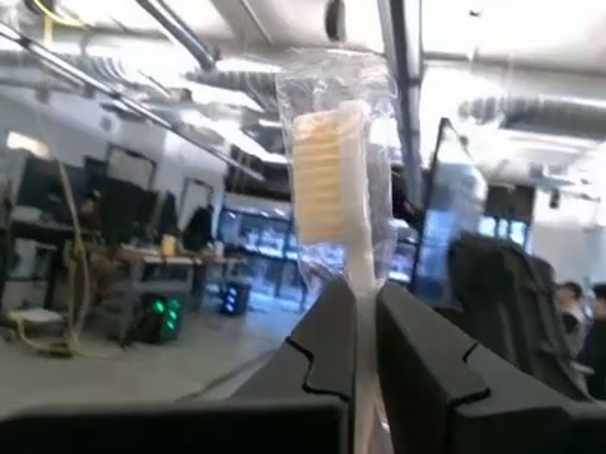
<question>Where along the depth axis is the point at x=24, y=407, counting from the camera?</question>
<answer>Close to 283 centimeters.</answer>
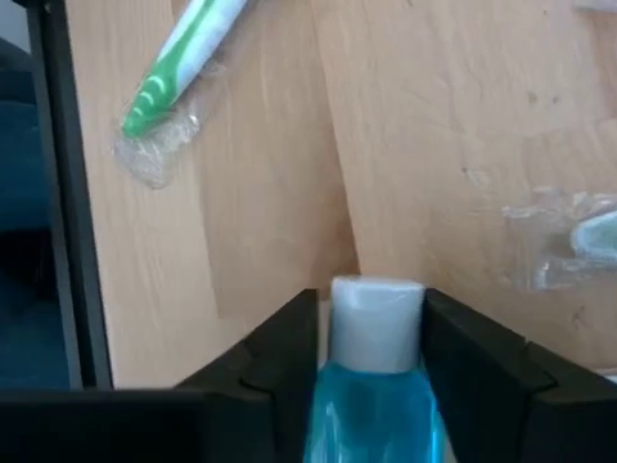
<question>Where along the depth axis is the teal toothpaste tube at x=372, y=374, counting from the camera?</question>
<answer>Close to 9 centimeters.</answer>
